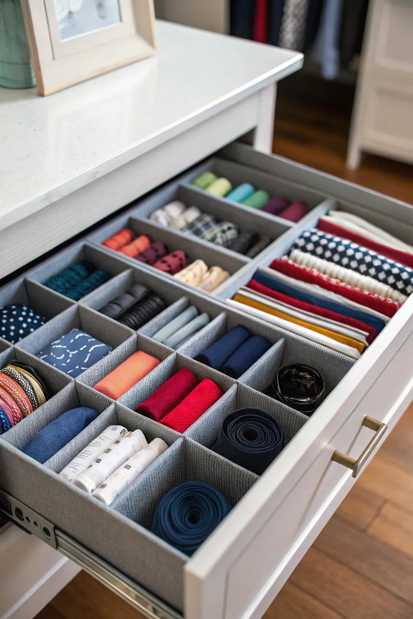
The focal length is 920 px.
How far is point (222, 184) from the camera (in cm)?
146.3
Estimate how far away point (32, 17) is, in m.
1.10
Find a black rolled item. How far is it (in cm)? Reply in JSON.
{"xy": [251, 439], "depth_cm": 101.7}
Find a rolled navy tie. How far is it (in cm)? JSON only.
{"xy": [189, 515], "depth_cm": 94.8}
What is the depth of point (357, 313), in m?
1.20
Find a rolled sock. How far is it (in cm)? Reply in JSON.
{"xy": [59, 433], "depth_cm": 102.1}
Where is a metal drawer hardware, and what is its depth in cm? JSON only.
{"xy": [365, 452], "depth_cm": 96.9}
